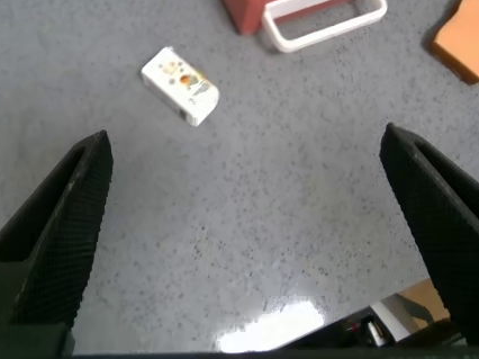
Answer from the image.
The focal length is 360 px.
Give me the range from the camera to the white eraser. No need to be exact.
15 inches
